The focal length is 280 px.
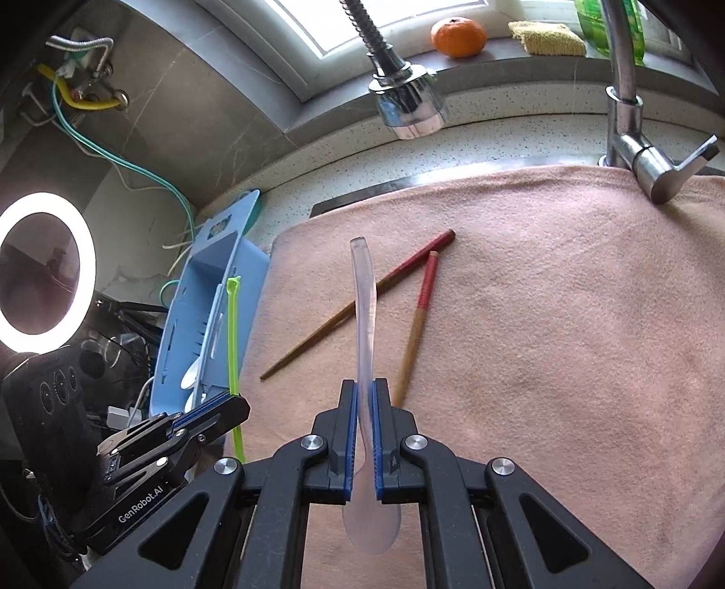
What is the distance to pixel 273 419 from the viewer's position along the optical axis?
23.3 cm

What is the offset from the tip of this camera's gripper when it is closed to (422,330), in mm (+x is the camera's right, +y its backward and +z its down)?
(40, -63, -26)

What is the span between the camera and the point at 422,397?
176mm

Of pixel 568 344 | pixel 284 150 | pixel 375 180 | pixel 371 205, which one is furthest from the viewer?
pixel 284 150

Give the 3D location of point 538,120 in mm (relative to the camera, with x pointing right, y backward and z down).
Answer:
(222, -240, -249)

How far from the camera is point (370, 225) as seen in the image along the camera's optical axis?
0.836 feet

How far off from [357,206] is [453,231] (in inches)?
4.25

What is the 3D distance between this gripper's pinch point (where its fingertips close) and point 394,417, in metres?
0.037

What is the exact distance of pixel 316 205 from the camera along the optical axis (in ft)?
1.244

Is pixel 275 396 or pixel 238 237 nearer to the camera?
pixel 275 396

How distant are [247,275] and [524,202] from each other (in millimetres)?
293

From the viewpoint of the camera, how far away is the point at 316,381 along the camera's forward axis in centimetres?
22.4

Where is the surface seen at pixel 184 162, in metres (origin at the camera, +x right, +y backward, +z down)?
(-0.368, -0.422, -0.311)

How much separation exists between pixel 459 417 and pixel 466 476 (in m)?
0.098

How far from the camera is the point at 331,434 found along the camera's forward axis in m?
0.085

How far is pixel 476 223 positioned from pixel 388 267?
8.0 centimetres

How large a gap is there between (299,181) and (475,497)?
1.628 feet

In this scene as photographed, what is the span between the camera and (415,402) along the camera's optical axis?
0.177 m

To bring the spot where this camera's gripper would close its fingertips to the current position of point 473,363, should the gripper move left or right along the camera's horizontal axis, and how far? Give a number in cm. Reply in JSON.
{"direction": "right", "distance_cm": 6.8}

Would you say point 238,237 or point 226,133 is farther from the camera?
point 226,133

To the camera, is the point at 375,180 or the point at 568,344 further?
the point at 375,180

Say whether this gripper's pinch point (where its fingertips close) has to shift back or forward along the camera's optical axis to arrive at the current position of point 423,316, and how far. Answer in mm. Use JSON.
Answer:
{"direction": "forward", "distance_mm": 62}

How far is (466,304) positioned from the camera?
18.2 centimetres

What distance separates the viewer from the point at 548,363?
13.9 centimetres

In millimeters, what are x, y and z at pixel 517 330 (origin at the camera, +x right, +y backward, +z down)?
(96, -156, 10)

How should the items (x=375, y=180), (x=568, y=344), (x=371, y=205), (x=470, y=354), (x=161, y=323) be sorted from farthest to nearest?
(x=161, y=323)
(x=375, y=180)
(x=371, y=205)
(x=470, y=354)
(x=568, y=344)

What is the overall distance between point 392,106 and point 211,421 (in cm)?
23.2
